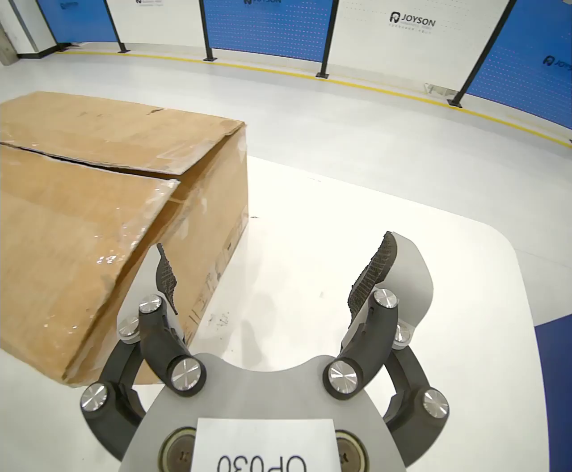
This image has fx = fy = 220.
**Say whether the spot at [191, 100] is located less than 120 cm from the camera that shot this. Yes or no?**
No.

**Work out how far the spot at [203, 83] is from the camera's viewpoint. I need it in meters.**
2.079 m.

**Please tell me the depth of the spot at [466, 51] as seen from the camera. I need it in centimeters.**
179.6 cm.

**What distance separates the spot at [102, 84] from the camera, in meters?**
1.996 m.

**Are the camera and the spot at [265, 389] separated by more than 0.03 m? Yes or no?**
Yes.

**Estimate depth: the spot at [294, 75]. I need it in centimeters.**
234.4 cm.

